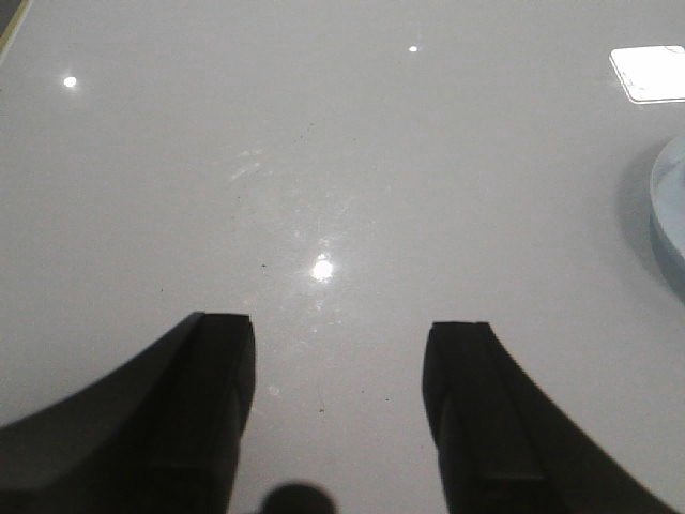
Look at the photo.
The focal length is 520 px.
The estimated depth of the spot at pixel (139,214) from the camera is 416 millimetres.
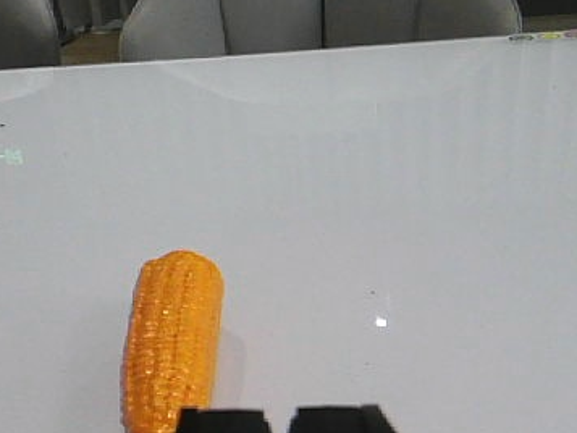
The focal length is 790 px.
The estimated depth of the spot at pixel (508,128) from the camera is 658 millimetres.
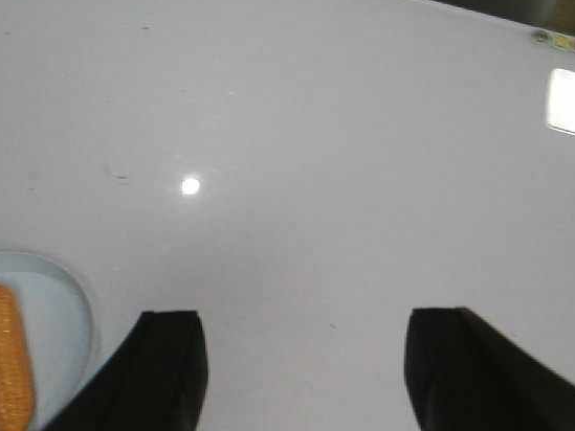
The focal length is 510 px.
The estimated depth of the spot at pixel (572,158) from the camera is 637 millimetres.
